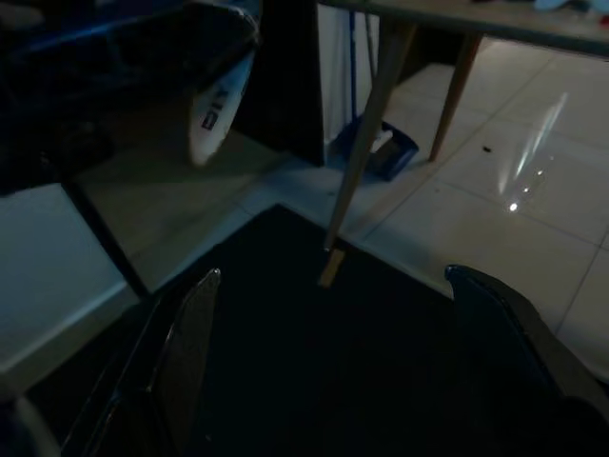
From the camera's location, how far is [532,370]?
0.234 feet

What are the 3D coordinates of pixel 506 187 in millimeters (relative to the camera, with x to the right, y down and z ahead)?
(683, -120, 1299)

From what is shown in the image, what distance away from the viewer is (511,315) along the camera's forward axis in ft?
0.259

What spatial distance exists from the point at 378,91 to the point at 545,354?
80.0 cm

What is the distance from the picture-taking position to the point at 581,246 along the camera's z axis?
43.31 inches

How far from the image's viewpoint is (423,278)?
1.075 m

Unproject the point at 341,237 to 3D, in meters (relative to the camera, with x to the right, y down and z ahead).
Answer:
(0.114, 0.046, 1.198)

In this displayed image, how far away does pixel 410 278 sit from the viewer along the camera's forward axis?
1.053 meters

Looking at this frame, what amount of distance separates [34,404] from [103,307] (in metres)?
0.254

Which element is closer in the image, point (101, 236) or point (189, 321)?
point (189, 321)

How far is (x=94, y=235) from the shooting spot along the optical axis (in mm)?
945

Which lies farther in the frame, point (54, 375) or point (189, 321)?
point (54, 375)

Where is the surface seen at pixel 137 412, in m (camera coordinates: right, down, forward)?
(-0.029, 0.033, 0.066)

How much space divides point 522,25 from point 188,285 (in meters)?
0.616

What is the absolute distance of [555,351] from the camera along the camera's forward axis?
7.2 cm

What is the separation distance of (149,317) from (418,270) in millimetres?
1083

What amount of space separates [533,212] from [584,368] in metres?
1.321

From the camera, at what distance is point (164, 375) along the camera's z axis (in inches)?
2.84

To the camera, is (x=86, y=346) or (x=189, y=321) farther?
(x=86, y=346)

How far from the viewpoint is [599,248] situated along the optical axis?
3.571 feet

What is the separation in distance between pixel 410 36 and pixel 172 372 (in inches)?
30.89
